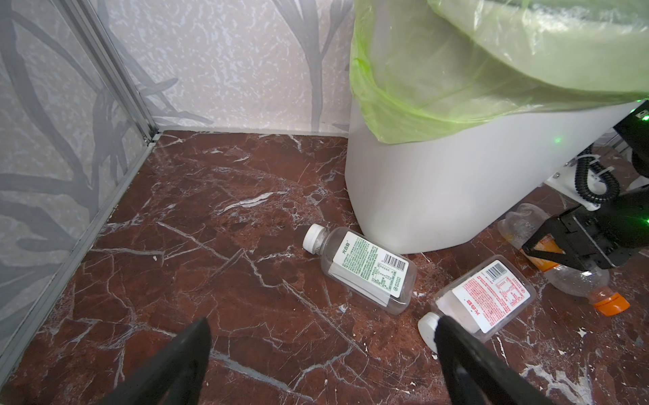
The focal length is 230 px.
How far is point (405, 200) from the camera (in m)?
0.260
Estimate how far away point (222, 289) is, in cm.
31.3
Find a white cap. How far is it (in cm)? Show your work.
Pixel: (316, 228)
Opposite edges: (307, 250), (318, 224)
Size in pixels = sqrt((318 - 307)**2 + (250 - 224)**2) = 28 px
True size ~ 3.8 cm
Distance from the camera = focal length * true size / size in pixels = 230 * 3.8 / 28 = 31.2 cm
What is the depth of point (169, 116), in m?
0.526
